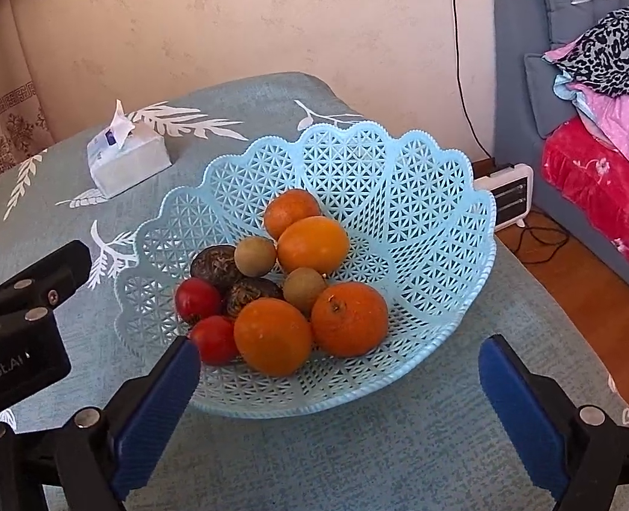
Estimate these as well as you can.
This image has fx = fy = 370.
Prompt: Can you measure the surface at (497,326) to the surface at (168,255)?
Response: Around 208 millimeters.

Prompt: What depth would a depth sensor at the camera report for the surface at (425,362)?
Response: Around 176 millimeters.

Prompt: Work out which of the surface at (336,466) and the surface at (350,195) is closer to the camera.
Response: The surface at (336,466).

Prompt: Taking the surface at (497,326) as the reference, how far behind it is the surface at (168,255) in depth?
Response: Around 56 millimeters.

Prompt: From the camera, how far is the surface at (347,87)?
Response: Around 1198 millimeters.

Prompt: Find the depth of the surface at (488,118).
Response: Around 1403 millimeters.

